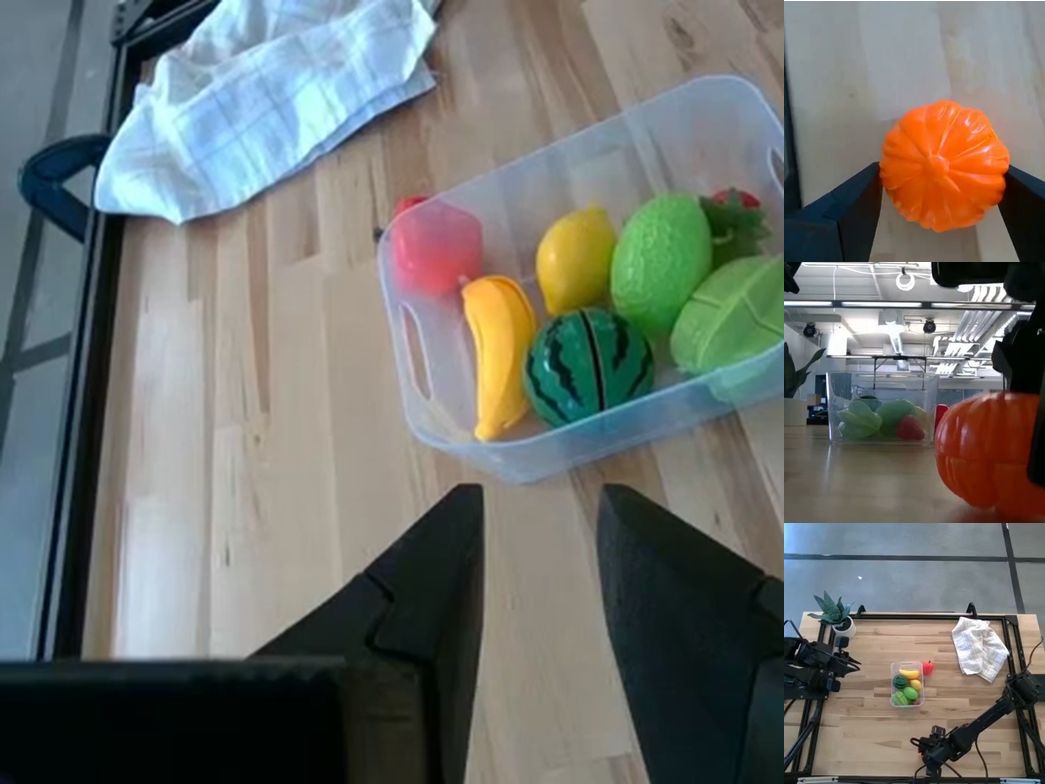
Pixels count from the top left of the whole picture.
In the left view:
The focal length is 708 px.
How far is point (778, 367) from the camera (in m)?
0.307
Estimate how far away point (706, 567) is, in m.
0.077
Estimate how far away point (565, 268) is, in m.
0.359
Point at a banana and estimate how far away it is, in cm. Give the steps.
Position in the image: (495, 349)
Edges: (495, 275), (510, 427)
Size in the image = sqrt((510 - 495)^2 + (427 - 275)^2) = 153 px
Actual size ≈ 8.0 cm
Distance = focal length * actual size / size in the image = 708 * 8.0 / 153 = 37.0 cm
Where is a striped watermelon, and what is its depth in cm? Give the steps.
Position in the image: (588, 367)
Edges: (526, 385), (645, 338)
Size in the image = sqrt((645 - 526)^2 + (385 - 338)^2) = 128 px
Actual size ≈ 6.1 cm
Distance = focal length * actual size / size in the image = 708 * 6.1 / 128 = 33.7 cm
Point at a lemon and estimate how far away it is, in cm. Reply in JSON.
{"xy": [578, 258], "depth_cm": 35.7}
